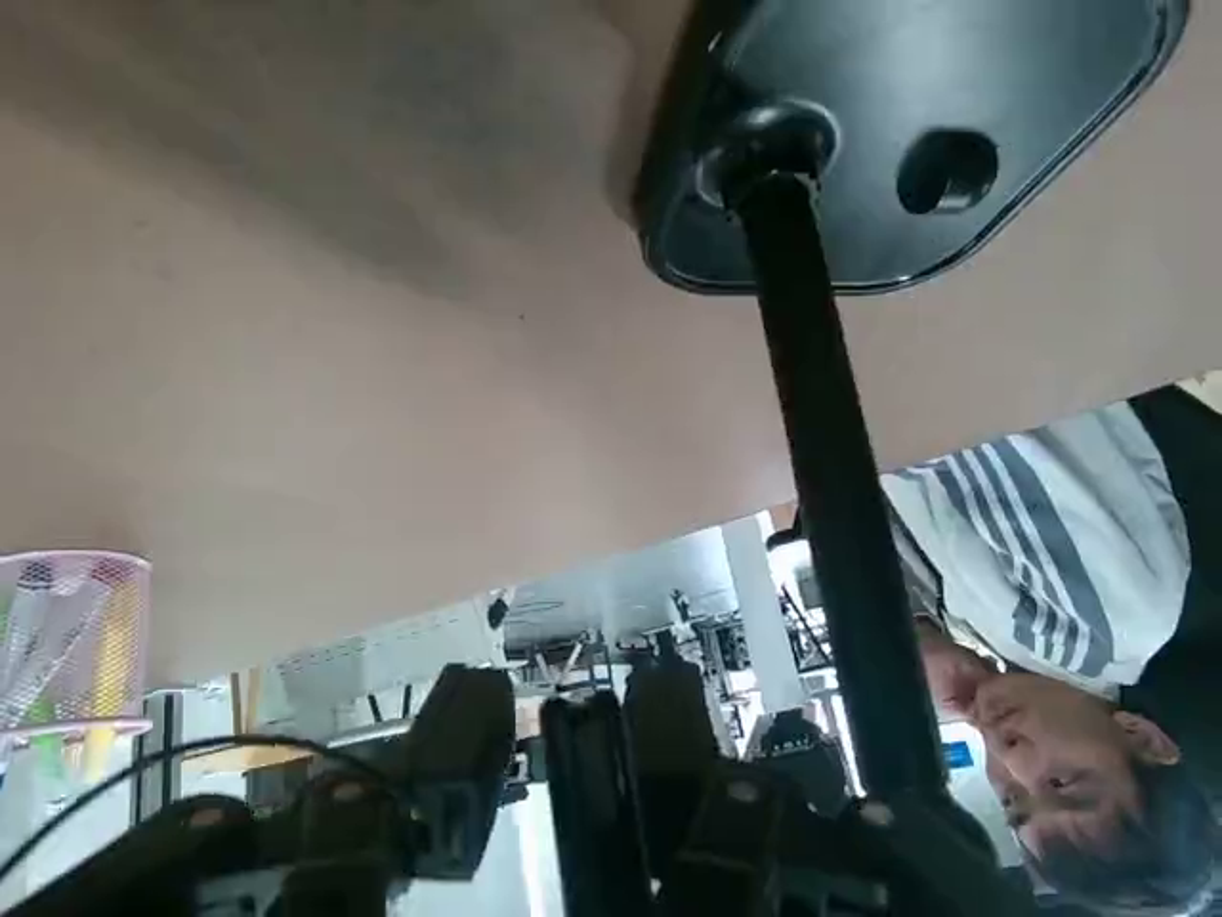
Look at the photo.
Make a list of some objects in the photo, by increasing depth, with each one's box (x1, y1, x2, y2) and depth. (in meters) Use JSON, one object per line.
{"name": "black metal stand", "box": [733, 172, 945, 799], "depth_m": 0.168}
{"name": "pink mesh pen holder", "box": [0, 550, 151, 739], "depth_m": 0.399}

